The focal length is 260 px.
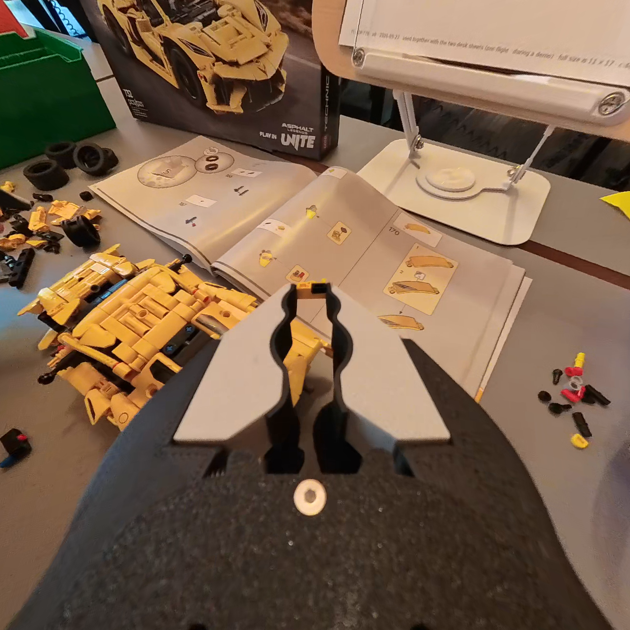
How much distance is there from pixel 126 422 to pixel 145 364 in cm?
3.5

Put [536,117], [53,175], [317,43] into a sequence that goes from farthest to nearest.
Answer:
1. [53,175]
2. [317,43]
3. [536,117]

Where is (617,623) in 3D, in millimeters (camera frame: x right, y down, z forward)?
(159, 162, 139)

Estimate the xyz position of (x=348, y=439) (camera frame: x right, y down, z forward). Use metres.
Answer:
(0.009, 0.035, 0.074)

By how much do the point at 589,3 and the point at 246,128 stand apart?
377 mm

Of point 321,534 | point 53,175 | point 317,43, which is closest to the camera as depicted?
point 321,534

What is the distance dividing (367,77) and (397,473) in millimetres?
330

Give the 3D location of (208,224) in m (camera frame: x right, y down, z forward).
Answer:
(-0.116, -0.099, 0.289)

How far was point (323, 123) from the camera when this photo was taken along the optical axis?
36.1 centimetres

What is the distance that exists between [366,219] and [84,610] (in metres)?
0.310

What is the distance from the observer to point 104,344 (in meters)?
0.162

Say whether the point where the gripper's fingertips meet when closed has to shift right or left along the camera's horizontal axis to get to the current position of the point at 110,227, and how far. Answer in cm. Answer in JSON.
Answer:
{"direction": "left", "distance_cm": 25.3}

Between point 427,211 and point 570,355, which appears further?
point 427,211

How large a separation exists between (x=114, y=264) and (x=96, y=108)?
0.411m

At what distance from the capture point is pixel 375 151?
0.411 meters

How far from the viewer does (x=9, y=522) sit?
0.169m

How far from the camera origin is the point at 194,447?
62 millimetres

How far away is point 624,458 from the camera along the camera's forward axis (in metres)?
0.180

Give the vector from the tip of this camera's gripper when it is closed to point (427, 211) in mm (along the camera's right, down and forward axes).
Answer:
(139, -112, 171)

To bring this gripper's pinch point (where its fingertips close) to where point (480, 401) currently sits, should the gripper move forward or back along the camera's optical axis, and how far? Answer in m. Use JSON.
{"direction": "forward", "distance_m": 0.051}

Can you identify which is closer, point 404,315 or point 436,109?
point 404,315

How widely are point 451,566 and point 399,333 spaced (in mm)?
203

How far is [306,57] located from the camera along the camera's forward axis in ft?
1.010

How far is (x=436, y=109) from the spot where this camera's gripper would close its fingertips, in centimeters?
253.3

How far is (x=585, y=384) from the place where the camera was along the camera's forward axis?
8.17 inches

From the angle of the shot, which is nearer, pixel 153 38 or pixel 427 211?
pixel 427 211

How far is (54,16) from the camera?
124.4cm
